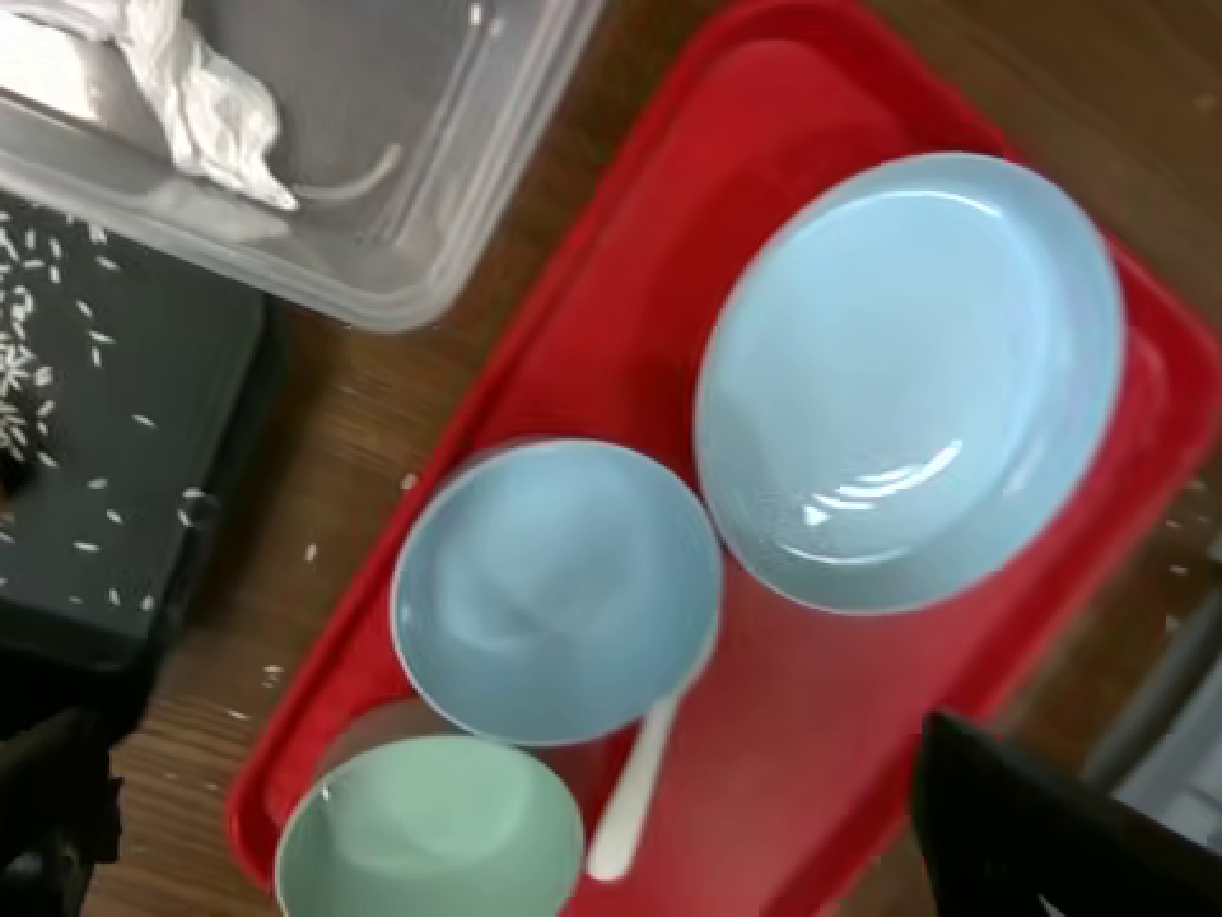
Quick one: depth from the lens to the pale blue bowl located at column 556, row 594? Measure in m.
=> Approximately 0.337m.
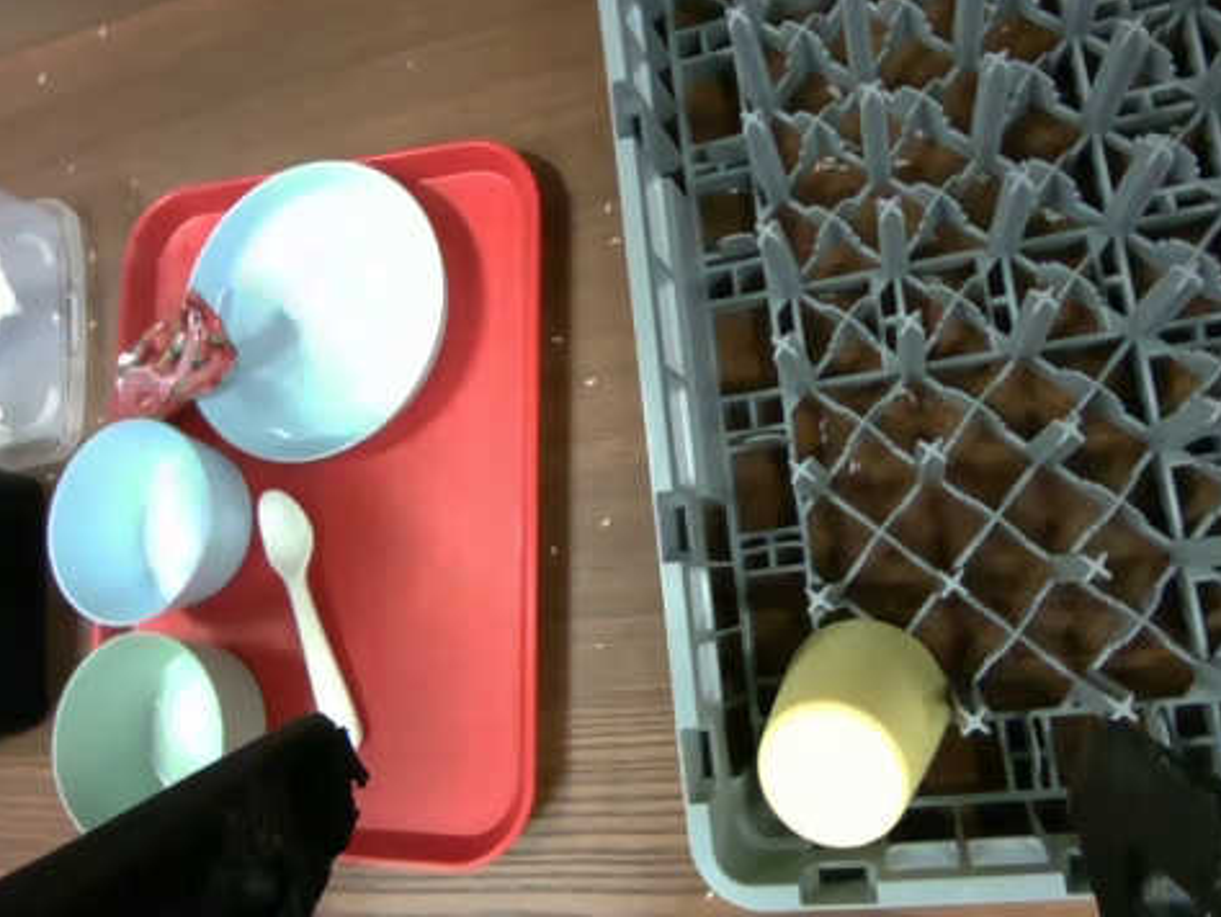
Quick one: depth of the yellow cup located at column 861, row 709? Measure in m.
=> Approximately 0.308m.
